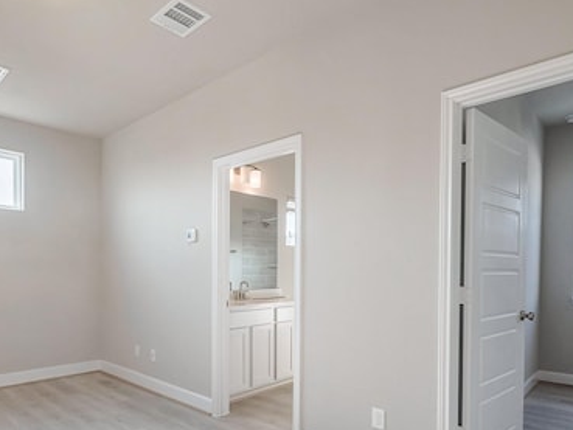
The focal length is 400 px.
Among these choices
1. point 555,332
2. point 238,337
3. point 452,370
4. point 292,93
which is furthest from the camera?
point 555,332

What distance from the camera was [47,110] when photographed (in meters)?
4.13

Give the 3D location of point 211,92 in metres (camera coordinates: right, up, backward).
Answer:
(-0.71, 1.10, -3.69)

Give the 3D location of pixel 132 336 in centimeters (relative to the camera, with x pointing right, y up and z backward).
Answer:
(-179, -140, -431)

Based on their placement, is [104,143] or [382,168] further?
[104,143]

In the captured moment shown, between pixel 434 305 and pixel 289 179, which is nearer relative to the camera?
pixel 434 305

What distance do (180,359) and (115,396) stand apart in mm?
804

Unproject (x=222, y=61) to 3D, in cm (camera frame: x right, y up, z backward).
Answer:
(-55, 124, -334)

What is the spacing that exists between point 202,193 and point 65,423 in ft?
7.58

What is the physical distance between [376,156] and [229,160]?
4.52 feet

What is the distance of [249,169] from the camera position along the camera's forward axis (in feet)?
15.3

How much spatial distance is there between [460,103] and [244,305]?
2.54 metres

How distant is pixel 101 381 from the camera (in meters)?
4.26

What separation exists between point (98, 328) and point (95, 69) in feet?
10.4

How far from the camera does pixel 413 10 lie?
8.44ft

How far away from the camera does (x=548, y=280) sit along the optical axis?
5050 millimetres

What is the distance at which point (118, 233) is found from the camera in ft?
15.3

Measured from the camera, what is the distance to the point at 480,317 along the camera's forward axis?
2450 millimetres

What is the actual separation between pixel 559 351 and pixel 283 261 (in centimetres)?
334

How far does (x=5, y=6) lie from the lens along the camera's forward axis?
2472 mm

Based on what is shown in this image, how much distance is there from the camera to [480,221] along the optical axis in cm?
250

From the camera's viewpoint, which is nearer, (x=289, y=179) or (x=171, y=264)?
(x=171, y=264)

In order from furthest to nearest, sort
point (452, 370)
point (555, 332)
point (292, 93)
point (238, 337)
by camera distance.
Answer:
point (555, 332), point (238, 337), point (292, 93), point (452, 370)
